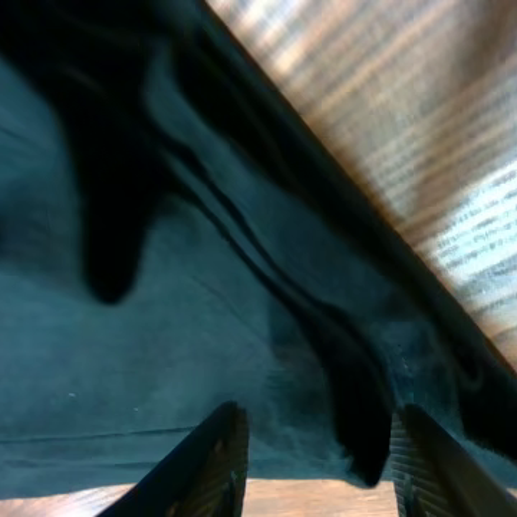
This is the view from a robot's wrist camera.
my fingertips and the garment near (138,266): how far apart? Use millimetres.

63 mm

